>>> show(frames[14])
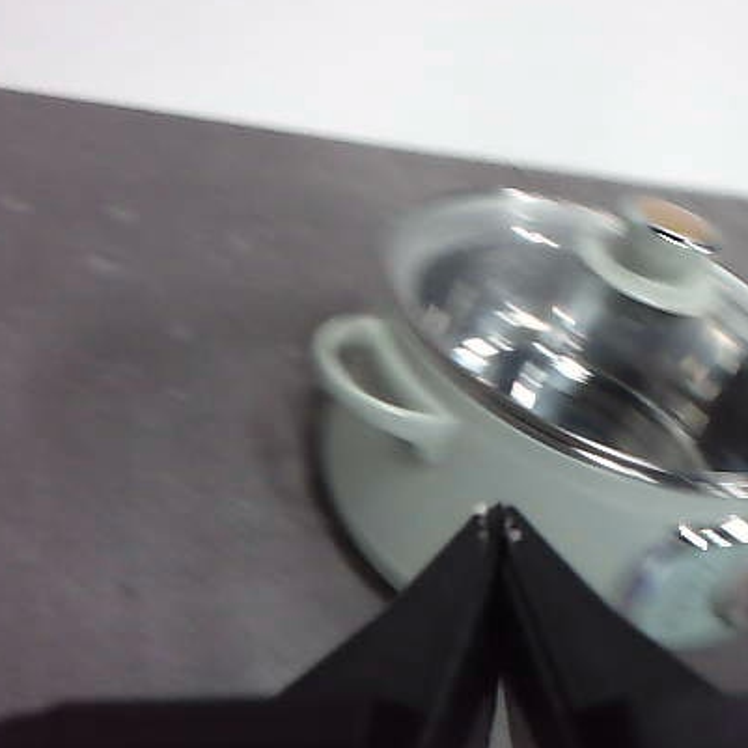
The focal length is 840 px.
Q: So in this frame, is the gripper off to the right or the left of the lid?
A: Left.
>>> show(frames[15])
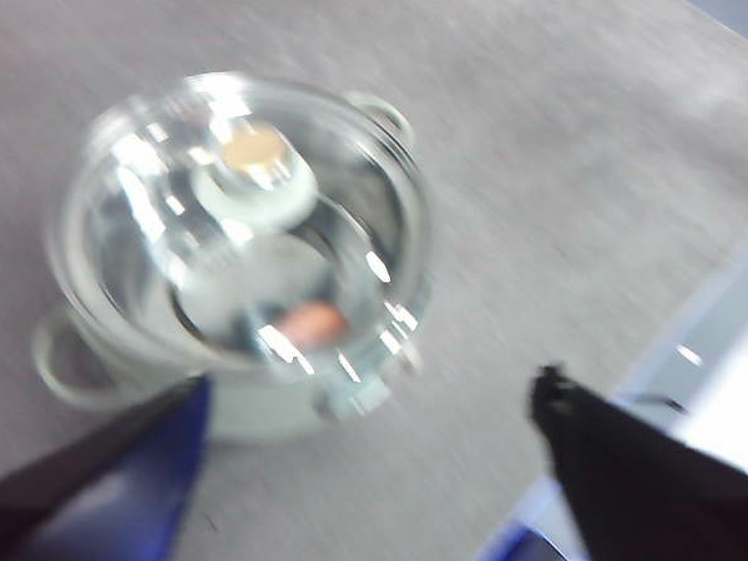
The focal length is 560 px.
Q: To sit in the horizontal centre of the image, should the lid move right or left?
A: Right.
